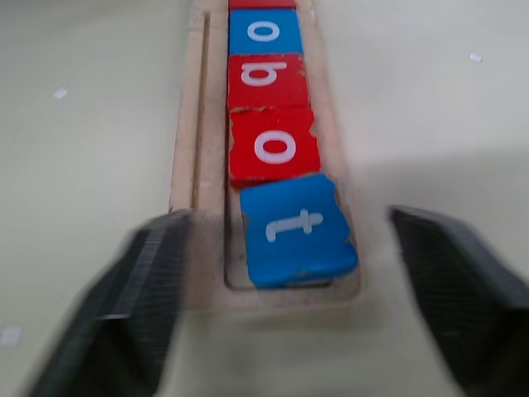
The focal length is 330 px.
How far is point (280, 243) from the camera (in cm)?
9.2
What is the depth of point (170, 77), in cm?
14.2
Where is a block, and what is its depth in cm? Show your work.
Position in the image: (259, 32)
Edge pixels: (230, 32), (299, 30)
Span in pixels = sqrt((299 - 230)**2 + (32 - 30)**2) = 69 px
Real span ~ 3.0 cm
Depth = focal length * real span / span in pixels = 330 * 3.0 / 69 = 14.3 cm
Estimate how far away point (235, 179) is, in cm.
10.5
